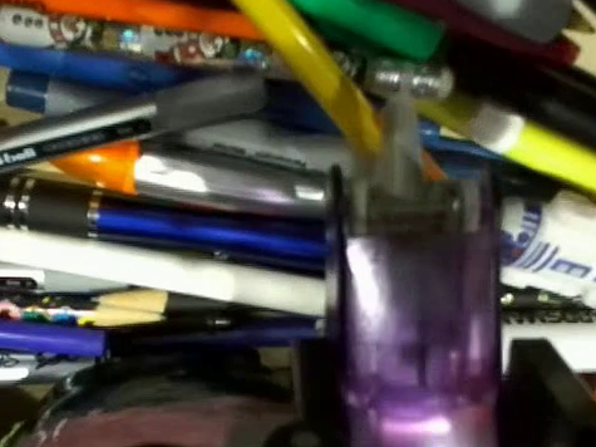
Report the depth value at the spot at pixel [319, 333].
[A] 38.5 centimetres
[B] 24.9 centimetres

B

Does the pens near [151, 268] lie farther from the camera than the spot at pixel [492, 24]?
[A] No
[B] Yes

B

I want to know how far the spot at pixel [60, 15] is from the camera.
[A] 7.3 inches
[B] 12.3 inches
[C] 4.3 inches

A

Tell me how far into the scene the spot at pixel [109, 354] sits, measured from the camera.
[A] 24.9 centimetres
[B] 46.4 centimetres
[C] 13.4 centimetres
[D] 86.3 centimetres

A

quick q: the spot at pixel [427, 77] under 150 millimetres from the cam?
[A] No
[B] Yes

A

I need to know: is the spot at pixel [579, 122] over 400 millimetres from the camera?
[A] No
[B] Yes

A

